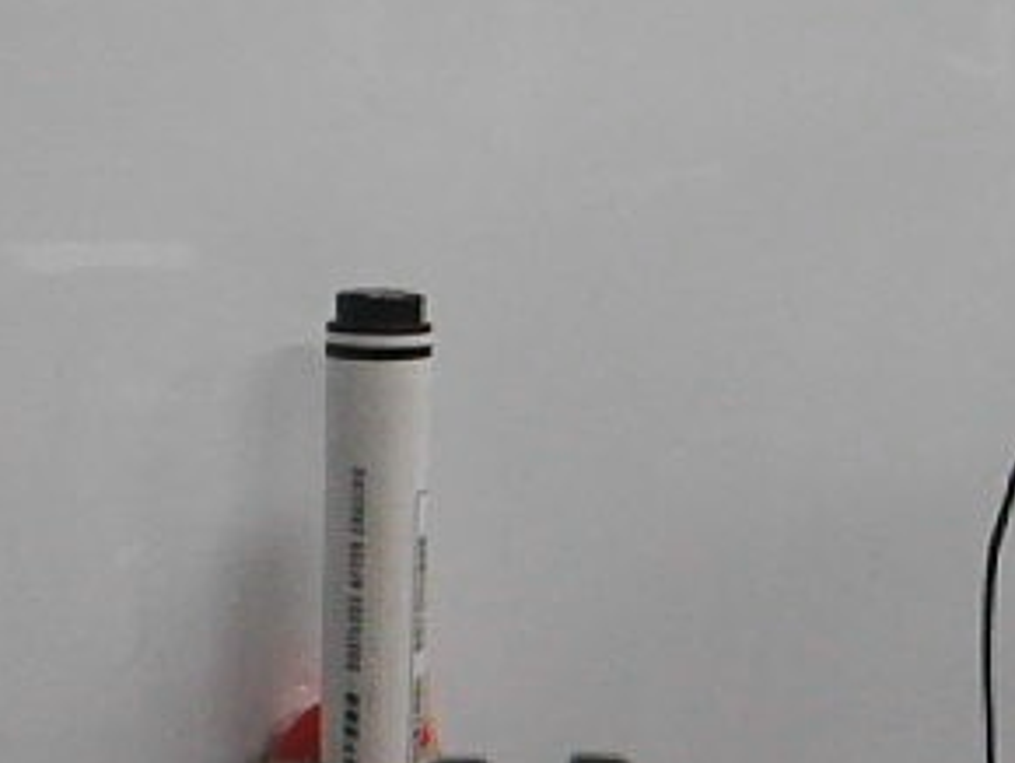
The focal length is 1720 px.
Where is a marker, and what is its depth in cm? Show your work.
Position in the image: (379, 330)
Edge pixels: (324, 617), (425, 619)
Span in the image = √((425 - 324)² + (619 - 617)²) = 101 px
Physical span ≈ 1.4 cm
Distance from the camera = focal length × physical span / span in the image = 1720 × 1.4 / 101 = 23.8 cm
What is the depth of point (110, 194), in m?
0.244
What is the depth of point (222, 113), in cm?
25.3
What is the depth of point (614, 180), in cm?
29.3
